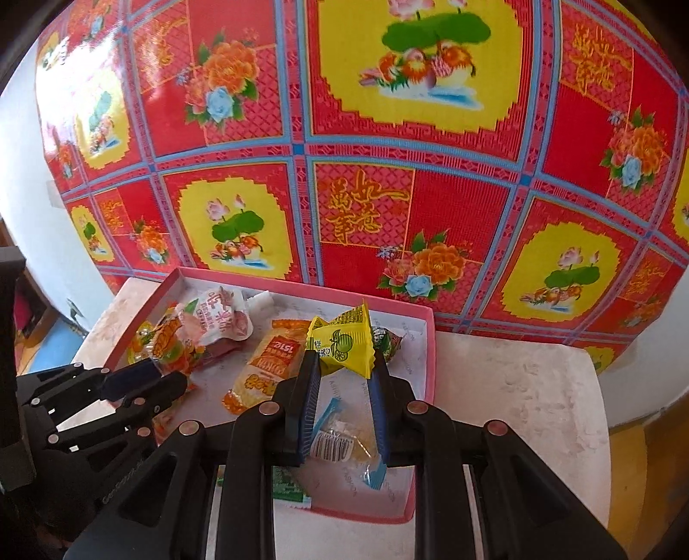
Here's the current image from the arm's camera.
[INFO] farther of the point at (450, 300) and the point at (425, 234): The point at (450, 300).
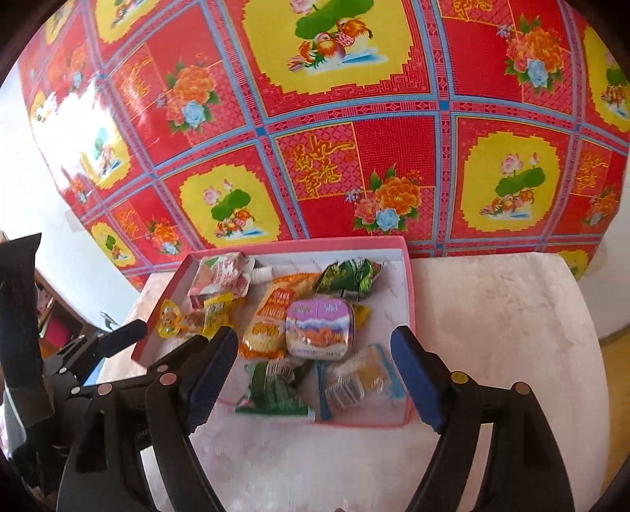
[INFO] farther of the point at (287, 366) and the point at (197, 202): The point at (197, 202).
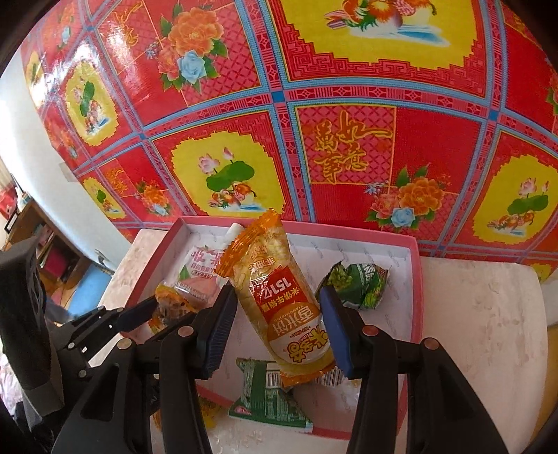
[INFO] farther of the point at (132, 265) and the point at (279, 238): The point at (132, 265).
